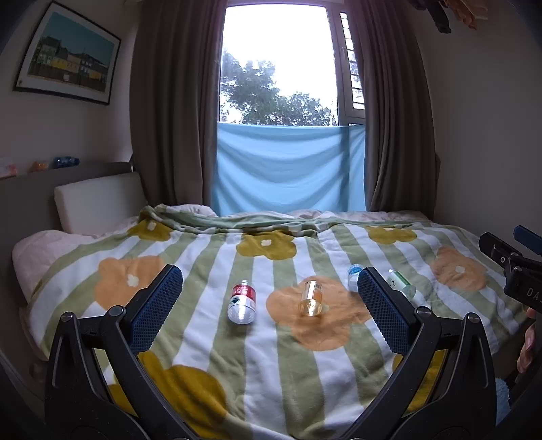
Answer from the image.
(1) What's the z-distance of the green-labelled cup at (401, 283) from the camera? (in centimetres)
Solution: 44.5 centimetres
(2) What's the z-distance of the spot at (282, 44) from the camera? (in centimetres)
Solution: 121.3 centimetres
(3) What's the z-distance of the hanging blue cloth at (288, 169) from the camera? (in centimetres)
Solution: 139.5 centimetres
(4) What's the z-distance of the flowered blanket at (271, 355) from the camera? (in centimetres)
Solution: 33.7 centimetres
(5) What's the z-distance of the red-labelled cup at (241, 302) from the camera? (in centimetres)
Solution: 43.1 centimetres
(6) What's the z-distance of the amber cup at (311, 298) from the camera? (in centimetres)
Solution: 46.9 centimetres
